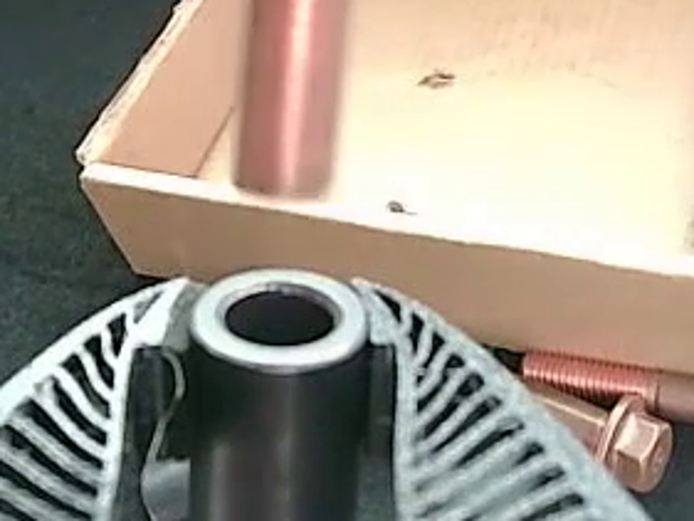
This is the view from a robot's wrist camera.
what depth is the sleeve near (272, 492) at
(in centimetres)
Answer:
12.4 centimetres
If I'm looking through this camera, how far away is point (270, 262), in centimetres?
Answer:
27.5 centimetres
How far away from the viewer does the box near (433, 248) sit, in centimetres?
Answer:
25.2 centimetres
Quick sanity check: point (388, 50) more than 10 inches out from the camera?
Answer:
Yes
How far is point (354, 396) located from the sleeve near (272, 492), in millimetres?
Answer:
14 millimetres
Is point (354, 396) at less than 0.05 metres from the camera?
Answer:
No
